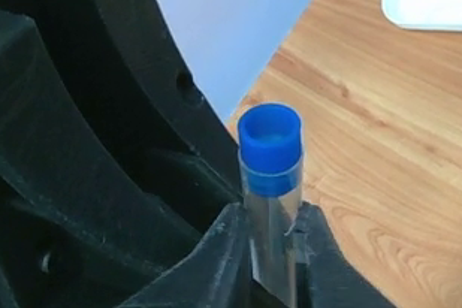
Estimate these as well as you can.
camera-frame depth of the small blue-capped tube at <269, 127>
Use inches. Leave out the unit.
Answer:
5.3
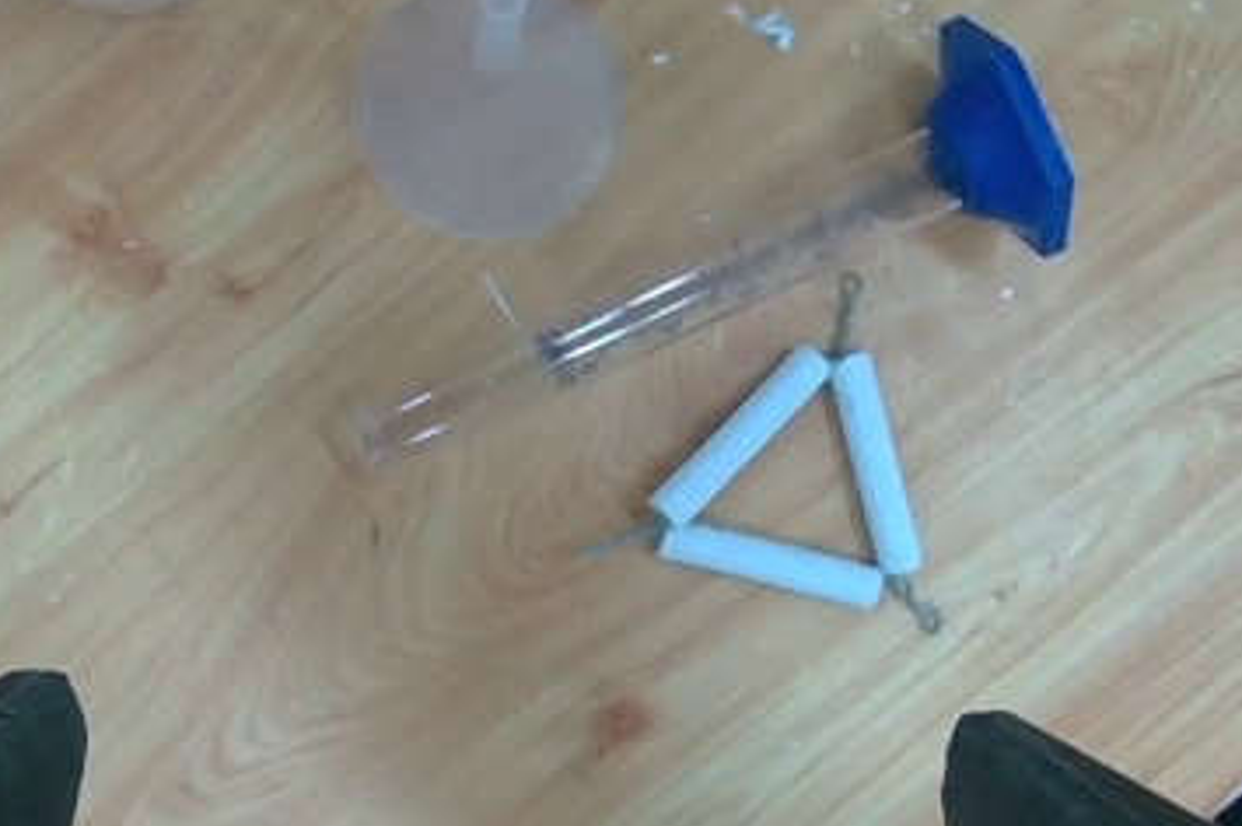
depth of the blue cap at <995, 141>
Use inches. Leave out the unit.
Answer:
13.1
